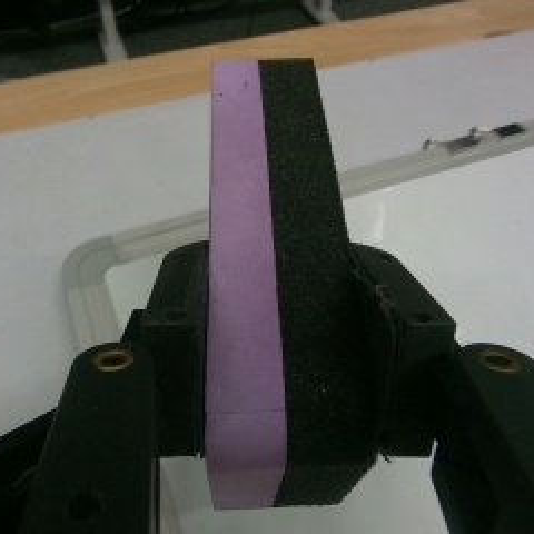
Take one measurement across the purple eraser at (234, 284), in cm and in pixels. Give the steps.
Real size: about 1.2 cm
Edge pixels: (210, 284), (274, 284)
Size in pixels = 274 - 210 = 64 px
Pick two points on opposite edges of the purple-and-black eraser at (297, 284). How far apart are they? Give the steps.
Real size: about 2.5 cm
Edge pixels: (210, 284), (350, 284)
Size in pixels = 350 - 210 = 140 px
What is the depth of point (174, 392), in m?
0.074
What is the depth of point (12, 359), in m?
0.195
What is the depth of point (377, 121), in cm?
29.5
